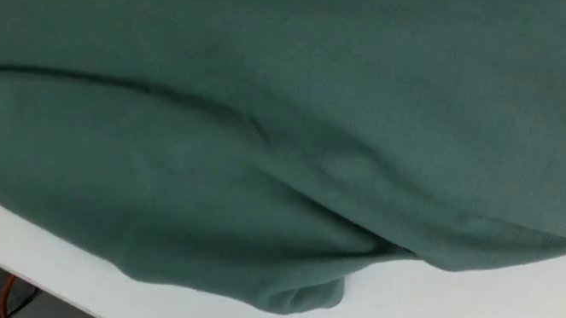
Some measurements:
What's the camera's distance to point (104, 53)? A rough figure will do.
26 cm.
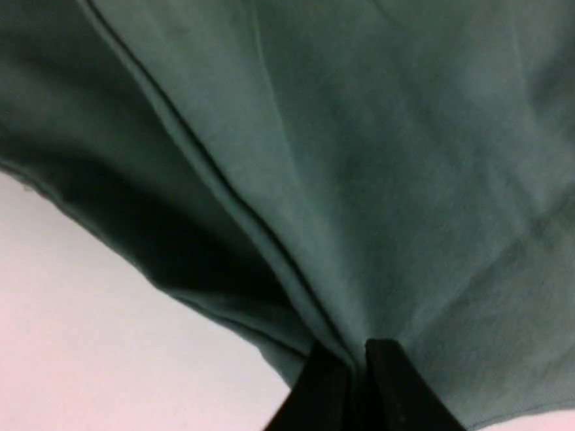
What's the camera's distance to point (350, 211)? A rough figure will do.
17 cm.
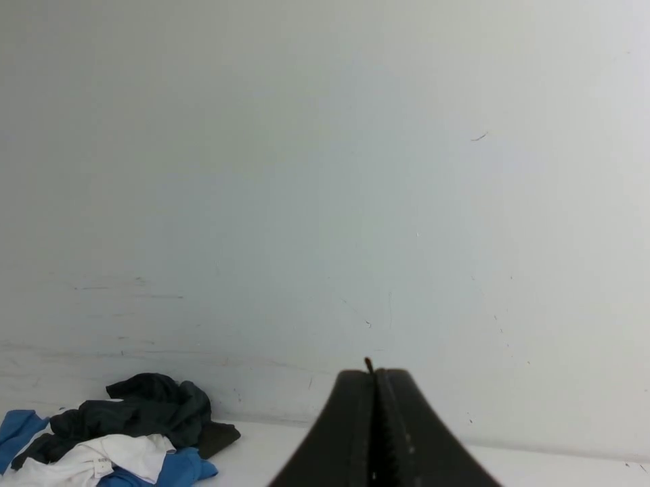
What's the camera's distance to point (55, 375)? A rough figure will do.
115 cm.
